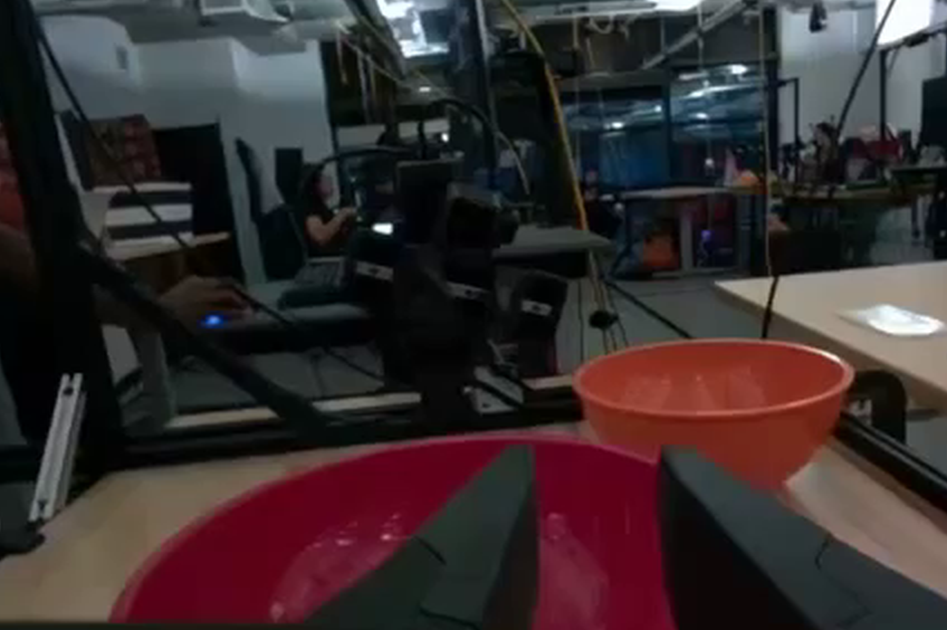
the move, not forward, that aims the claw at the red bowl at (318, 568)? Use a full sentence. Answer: The end effector points straight at the red bowl at (318, 568) after shifting 0.121 m to the left and 0.190 m down.
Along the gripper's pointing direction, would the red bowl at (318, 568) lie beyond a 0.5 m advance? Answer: No.
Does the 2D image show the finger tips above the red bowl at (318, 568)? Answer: Yes.
